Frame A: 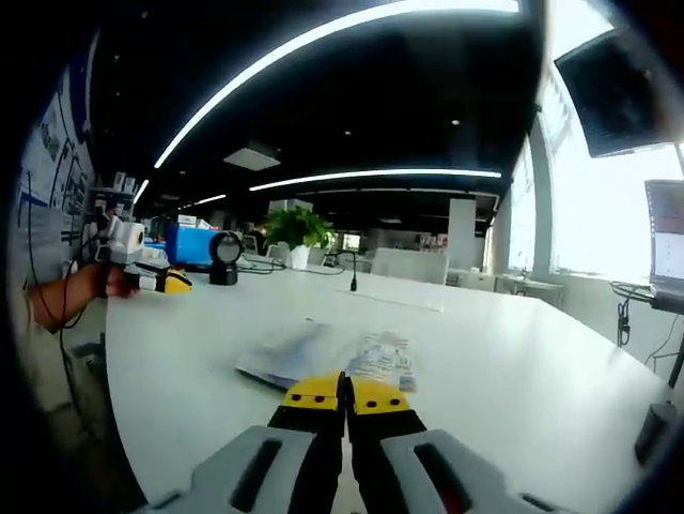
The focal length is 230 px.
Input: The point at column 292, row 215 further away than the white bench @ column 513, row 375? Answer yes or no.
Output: Yes.
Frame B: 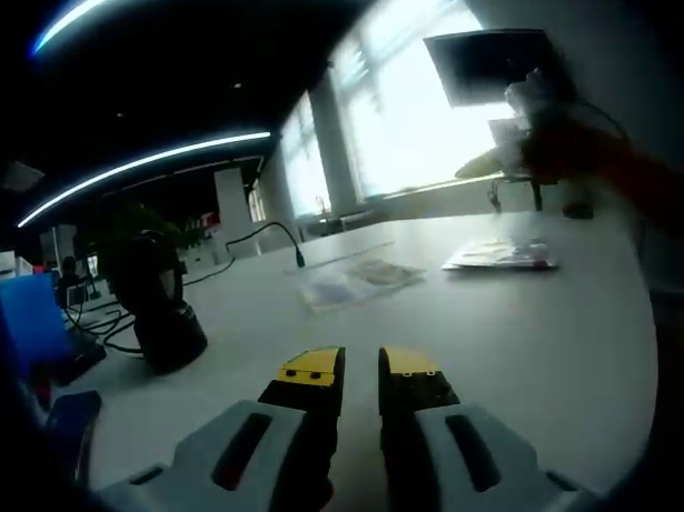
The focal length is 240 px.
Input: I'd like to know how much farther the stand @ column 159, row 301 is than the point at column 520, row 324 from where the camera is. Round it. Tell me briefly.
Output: 3 cm more distance.
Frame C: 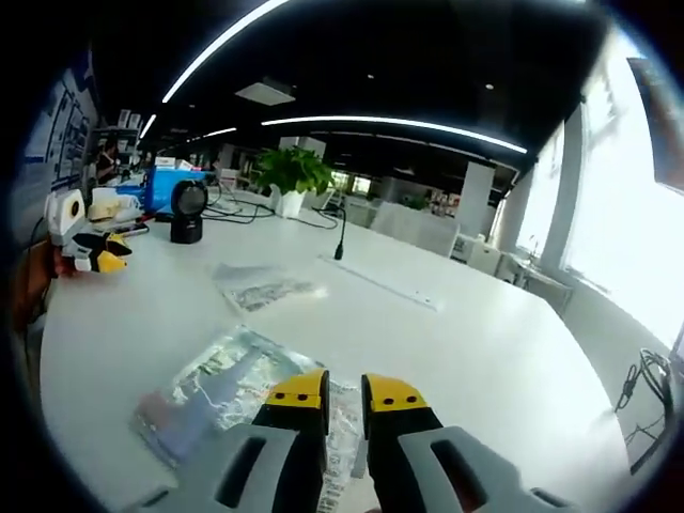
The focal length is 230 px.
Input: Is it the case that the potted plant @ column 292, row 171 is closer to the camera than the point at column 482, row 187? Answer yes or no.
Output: Yes.
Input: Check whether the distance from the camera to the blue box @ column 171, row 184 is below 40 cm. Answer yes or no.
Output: No.
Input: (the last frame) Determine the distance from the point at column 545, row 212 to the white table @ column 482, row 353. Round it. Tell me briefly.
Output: About 296 cm.
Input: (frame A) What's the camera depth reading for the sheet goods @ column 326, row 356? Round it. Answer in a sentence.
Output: It's about 21 cm away.
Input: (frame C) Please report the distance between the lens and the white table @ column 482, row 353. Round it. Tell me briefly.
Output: 28 cm, roughly.
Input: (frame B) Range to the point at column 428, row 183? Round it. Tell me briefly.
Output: Somewhere near 154 cm.
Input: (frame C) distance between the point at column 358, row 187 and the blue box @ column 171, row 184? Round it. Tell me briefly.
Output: Best guess: 512 cm.
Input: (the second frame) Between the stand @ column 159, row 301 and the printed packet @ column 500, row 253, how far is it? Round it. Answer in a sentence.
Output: I get 43 cm.
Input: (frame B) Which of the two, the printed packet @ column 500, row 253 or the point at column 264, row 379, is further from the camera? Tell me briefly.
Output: The printed packet @ column 500, row 253.
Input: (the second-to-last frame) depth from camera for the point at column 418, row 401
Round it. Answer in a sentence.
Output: The point at column 418, row 401 sits about 7 cm away.
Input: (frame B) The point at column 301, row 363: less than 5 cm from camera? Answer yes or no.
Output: No.
